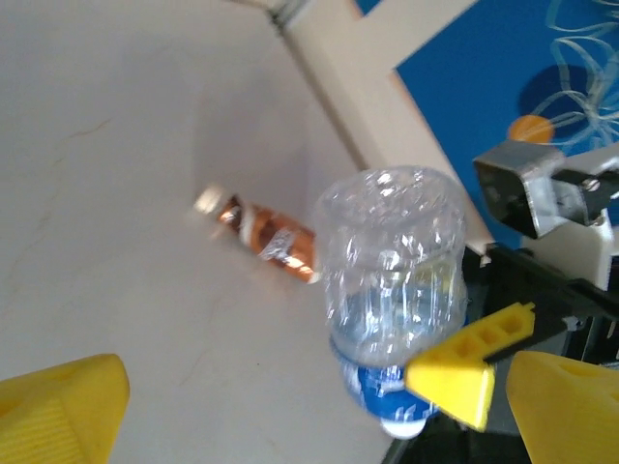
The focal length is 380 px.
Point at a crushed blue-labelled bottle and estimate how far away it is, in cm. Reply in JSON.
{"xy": [392, 224], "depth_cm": 15.9}
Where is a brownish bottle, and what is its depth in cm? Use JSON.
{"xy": [280, 241], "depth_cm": 42.1}
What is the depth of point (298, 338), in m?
0.44
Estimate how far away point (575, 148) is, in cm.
57.8
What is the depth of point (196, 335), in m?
0.36
